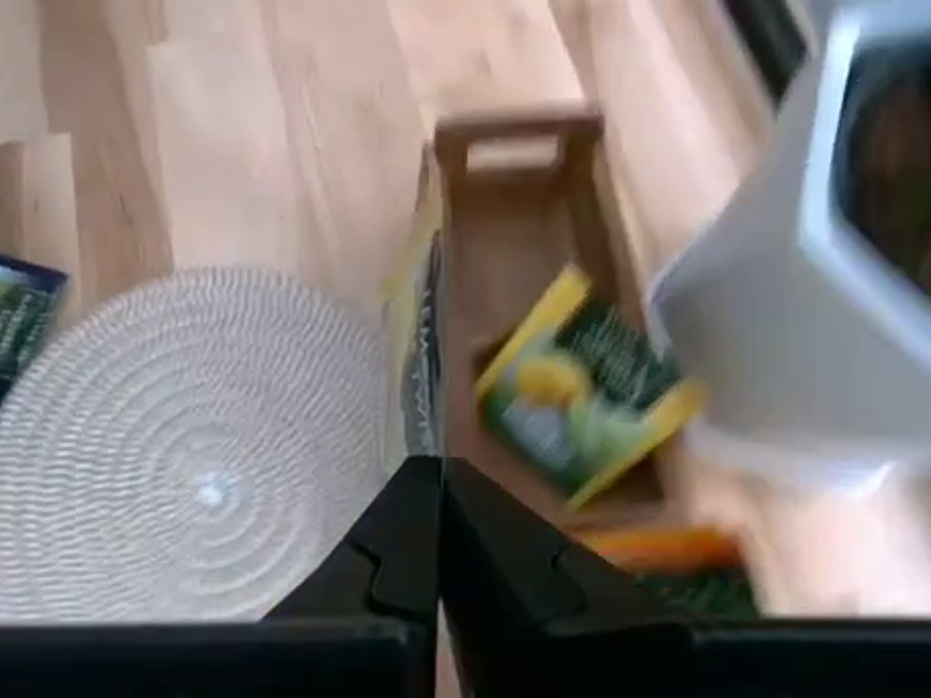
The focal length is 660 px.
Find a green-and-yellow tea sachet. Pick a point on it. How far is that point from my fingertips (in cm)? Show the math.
Where the fingertips would meet: pixel (447, 479), depth ≈ 10.9 cm
Green-and-yellow tea sachet: pixel (584, 399), depth ≈ 23.9 cm
Forward = object depth − fingertip depth = 23.9 − 10.9 = 13.0 cm
Right of the fingertips ≈ 6.2 cm
Down from the fingertips ≈ -0.7 cm
Straight-line distance = √(forward² + right² + down²) = √(13.0² + 6.2² + (-0.7)²) = 14.4 cm
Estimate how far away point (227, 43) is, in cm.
35.4
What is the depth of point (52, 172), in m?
0.327
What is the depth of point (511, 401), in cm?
24.8
